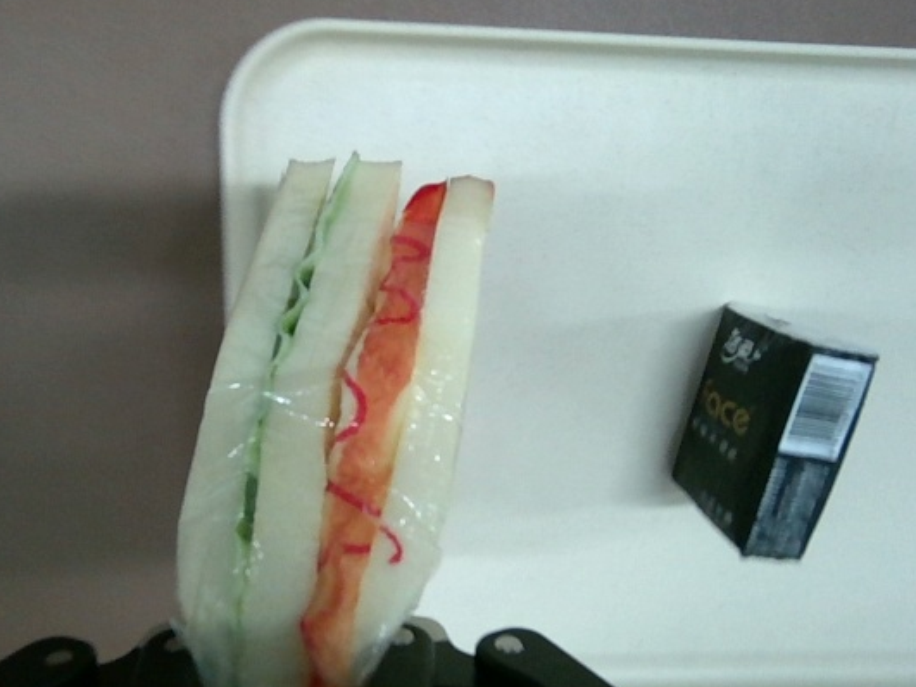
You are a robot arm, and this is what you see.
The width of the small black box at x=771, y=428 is 5.3 cm.
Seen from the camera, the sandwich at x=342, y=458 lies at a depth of 11.5 cm.
